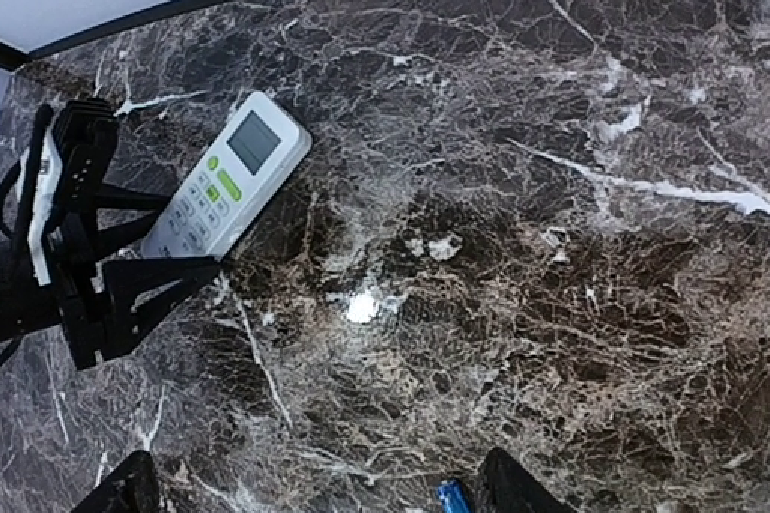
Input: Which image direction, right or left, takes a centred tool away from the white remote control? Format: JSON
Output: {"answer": "right"}
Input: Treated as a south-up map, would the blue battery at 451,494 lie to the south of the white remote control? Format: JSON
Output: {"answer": "no"}
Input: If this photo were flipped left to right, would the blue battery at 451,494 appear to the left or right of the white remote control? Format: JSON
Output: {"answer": "left"}
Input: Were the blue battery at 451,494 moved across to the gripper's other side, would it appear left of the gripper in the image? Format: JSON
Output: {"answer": "yes"}
